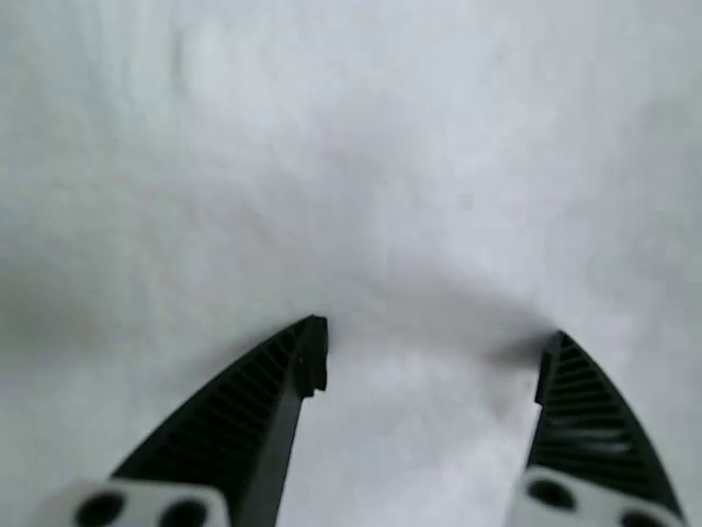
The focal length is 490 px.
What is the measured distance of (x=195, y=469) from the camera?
8.5 centimetres

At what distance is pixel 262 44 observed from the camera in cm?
11.0

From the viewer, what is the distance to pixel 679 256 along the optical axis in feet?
0.398

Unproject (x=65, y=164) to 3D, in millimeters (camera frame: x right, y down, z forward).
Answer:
(-68, -24, 119)

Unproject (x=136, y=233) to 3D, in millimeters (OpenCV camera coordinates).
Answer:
(-53, -7, 124)

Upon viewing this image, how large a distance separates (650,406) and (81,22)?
0.168 m

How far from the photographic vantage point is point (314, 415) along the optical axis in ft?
0.457

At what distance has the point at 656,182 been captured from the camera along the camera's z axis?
11.6 centimetres

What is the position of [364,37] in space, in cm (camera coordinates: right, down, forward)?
(0.3, -4.9, 10.9)

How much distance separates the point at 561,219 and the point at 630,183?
17mm

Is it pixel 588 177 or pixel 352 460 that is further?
pixel 352 460

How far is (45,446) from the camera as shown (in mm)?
144

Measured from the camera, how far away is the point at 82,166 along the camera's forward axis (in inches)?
4.67

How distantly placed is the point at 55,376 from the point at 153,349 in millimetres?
29

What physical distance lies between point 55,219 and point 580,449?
0.126 m

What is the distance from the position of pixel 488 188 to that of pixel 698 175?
48 millimetres

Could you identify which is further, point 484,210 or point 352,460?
point 352,460

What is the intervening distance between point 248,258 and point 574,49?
89 mm

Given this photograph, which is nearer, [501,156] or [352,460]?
[501,156]

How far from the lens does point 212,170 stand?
119 mm

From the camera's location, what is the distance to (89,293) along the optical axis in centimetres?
12.9
